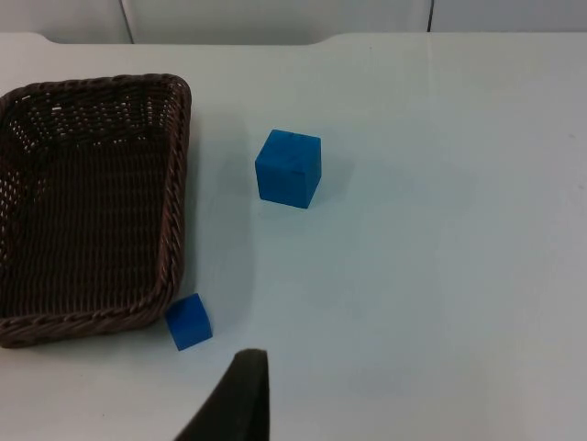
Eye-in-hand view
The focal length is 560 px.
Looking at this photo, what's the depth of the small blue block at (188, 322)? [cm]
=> 42.4 centimeters.
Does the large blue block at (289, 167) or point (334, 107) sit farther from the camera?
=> Point (334, 107) is further away.
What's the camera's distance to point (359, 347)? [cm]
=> Close to 43.1 centimeters.
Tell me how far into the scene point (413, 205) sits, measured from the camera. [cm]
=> Close to 52.7 centimeters.
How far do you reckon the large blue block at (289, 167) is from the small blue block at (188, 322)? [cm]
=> It's about 16.4 centimeters.
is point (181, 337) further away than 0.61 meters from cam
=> No
